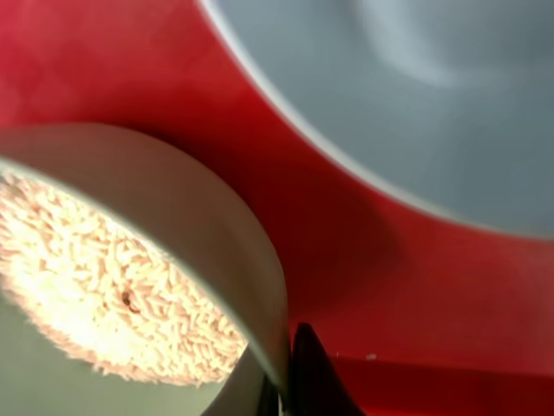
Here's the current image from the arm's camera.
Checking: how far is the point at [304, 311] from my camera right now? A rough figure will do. Around 137 mm.
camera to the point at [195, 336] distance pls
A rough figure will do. Estimated at 117 mm.
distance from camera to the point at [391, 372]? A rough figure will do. 145 mm, roughly.
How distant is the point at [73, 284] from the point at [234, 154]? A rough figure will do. My estimate is 63 mm.
